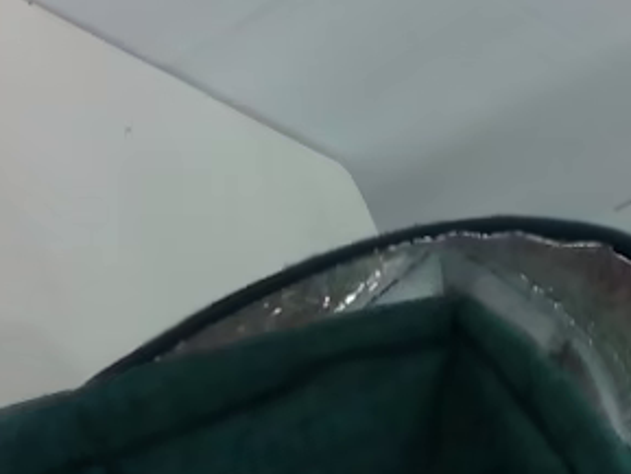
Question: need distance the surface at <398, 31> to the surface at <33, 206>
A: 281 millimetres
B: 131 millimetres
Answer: A

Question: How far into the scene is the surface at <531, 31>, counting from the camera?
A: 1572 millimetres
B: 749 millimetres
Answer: B

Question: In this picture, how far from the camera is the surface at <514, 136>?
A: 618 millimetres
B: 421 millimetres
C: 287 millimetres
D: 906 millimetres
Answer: D

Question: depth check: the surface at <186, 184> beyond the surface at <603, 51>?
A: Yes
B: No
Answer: B

